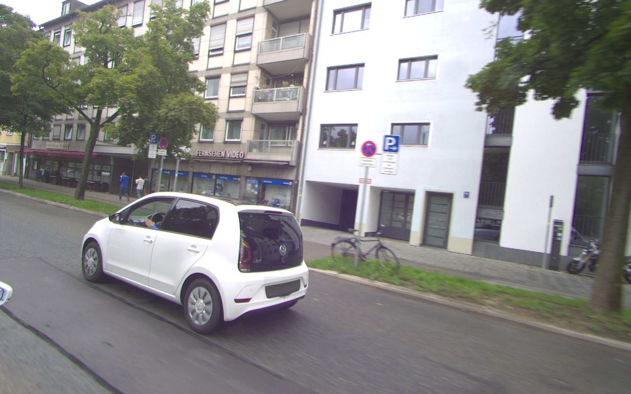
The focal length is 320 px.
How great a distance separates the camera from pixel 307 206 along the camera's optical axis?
57.2 feet

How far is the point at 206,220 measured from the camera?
4.09 meters

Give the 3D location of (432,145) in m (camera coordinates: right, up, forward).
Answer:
(5.01, 2.52, 14.02)

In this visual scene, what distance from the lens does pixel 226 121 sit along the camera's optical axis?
20188 mm

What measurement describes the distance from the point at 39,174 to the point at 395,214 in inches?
1378

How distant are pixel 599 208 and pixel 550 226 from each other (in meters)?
2.83

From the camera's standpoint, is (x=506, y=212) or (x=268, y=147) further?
(x=268, y=147)

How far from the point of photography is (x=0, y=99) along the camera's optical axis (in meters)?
20.0

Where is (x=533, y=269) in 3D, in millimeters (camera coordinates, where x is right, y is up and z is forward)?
(7354, -2064, 11017)

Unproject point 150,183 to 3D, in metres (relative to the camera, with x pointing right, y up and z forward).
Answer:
(-11.19, 1.47, 21.77)

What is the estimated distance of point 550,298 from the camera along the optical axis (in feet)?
21.8

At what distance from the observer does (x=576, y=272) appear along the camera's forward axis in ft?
36.0

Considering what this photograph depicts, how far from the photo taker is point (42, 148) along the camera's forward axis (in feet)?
106

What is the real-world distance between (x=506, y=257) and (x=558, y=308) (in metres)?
7.01

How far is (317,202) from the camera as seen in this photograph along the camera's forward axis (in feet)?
60.2

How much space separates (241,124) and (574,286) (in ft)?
58.8

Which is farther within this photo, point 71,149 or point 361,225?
point 71,149

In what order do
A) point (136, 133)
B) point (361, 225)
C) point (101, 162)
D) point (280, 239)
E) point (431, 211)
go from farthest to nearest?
point (101, 162), point (431, 211), point (136, 133), point (361, 225), point (280, 239)

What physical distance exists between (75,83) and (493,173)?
21.8m

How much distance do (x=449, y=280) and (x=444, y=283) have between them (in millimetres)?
333

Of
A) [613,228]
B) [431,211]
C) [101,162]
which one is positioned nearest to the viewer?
[613,228]

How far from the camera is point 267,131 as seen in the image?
20114 millimetres

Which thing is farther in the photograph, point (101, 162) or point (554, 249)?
point (101, 162)
